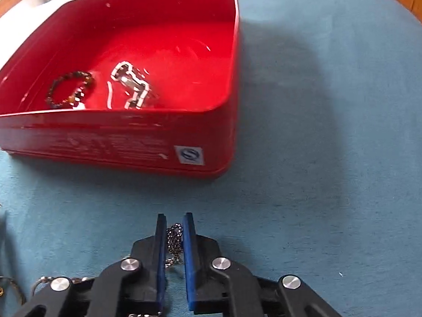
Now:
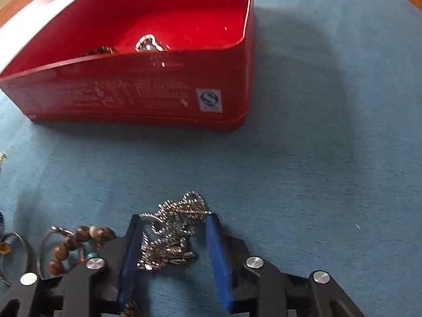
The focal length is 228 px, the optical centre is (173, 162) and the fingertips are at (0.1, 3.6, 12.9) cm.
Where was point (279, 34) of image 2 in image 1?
[265, 54]
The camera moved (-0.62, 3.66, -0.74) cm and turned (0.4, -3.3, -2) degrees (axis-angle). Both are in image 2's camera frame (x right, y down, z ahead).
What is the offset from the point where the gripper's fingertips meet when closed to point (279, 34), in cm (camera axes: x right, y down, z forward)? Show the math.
Same point in image 1: (265, 54)
Lens distortion: too large to triangulate
Depth by eye ≈ 20.3 cm
Right of the camera ≈ 11.7 cm
Down from the camera ≈ -14.0 cm
From the fingertips = (right, down, depth) - fingertips = (11.7, -14.0, 20.3) - (0.1, 3.6, 12.9) = (11.6, -17.6, 7.4) cm
Between the fingers? no
